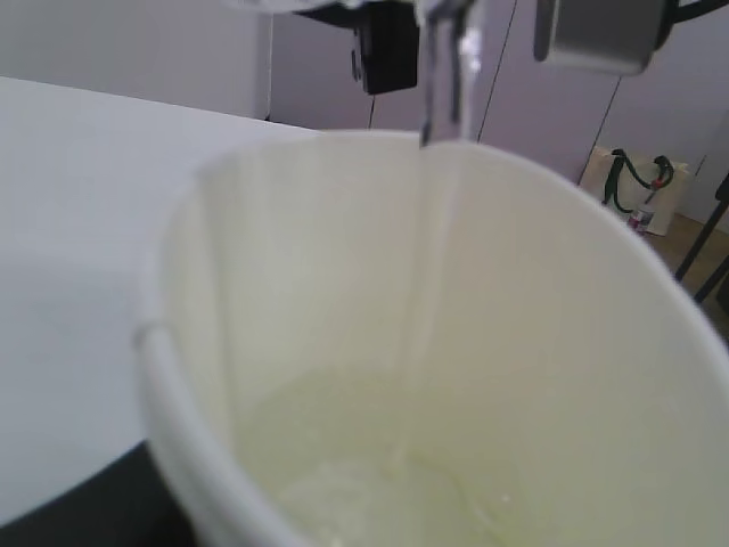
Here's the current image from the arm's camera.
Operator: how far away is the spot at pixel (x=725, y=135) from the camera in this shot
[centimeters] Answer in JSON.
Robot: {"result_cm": 185.6}
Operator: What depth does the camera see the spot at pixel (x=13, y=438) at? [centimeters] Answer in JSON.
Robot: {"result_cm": 20.0}
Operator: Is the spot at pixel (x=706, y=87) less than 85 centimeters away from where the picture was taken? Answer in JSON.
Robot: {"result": false}
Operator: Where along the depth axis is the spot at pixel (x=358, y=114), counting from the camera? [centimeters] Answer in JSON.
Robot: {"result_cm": 177.8}
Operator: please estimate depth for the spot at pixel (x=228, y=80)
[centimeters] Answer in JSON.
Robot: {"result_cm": 122.9}
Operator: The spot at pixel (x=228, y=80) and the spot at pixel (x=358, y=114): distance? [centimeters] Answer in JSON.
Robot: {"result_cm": 61.8}
